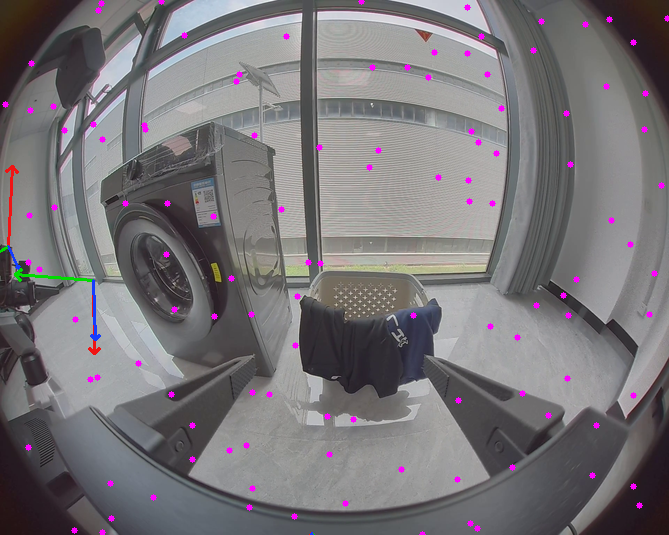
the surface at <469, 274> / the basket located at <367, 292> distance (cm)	114
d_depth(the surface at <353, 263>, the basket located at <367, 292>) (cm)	56
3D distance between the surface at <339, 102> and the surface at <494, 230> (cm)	148
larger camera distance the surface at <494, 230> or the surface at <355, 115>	surface at <494, 230>
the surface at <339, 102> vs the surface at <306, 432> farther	surface at <339, 102>
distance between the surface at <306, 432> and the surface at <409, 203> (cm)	129
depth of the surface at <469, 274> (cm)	130
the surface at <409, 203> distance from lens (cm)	111
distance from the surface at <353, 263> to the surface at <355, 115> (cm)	97
